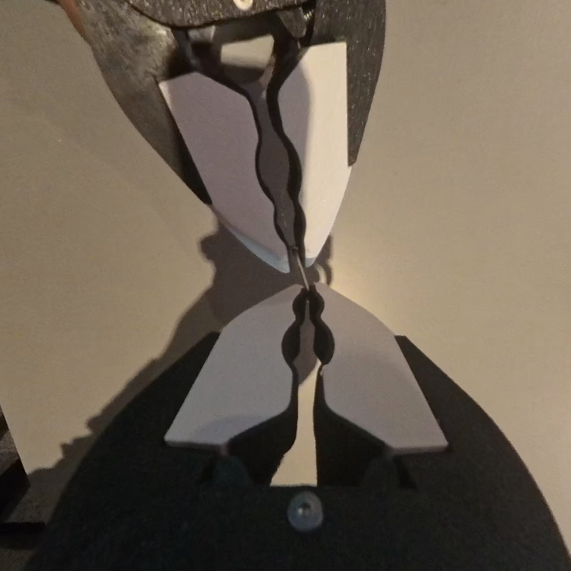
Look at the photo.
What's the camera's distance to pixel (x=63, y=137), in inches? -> 8.6 inches
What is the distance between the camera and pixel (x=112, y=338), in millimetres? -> 239 millimetres
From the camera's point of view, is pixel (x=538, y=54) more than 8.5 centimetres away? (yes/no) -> yes
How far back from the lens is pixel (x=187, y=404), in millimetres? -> 71 millimetres
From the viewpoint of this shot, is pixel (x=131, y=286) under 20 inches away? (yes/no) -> yes
